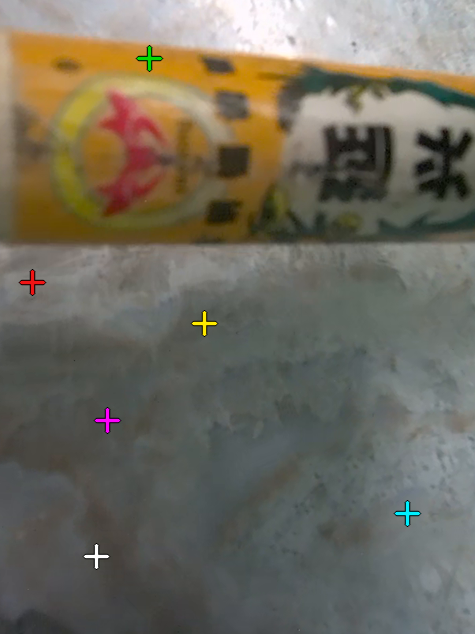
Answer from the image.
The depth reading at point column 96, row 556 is 10.2 cm.
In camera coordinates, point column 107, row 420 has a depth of 10.0 cm.
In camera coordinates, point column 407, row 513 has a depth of 13.0 cm.
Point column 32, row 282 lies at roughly 9.1 cm from the camera.
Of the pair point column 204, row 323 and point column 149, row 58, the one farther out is point column 204, row 323.
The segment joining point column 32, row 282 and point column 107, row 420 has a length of 2.7 cm.
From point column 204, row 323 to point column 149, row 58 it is 6.3 cm.
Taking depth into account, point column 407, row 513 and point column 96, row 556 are 6.2 cm apart.
